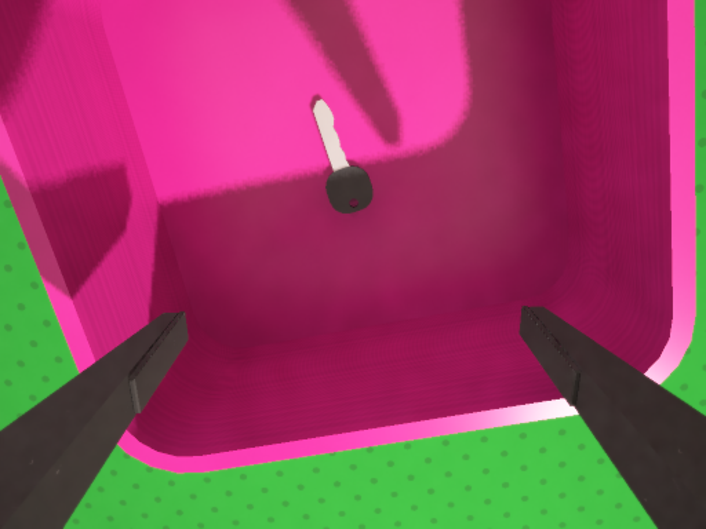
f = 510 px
Query: Tell me how far it is between the key at 344,174 and the bin at 393,289. Reply in plain English.
Result: 5.8 cm
Query: Depth estimate for the key at 344,174, please. Reply in plain English.
Result: Its depth is about 21.8 cm.
Query: Tell me how far into the scene the spot at 109,288 sits, measured from the camera. Reply in plain English.
Result: 17.6 cm, roughly.
Query: Tell me how far into the scene the spot at 617,178 sits, measured from the camera. Reply in plain English.
Result: Its depth is about 17.1 cm.
Query: Please report the distance between the lens and the spot at 69,21. Reply in plain English.
Result: About 18.2 cm.
Query: How far is it from the spot at 109,288 over to the spot at 211,248? Reply in plain English.
Result: That's roughly 6.2 cm.
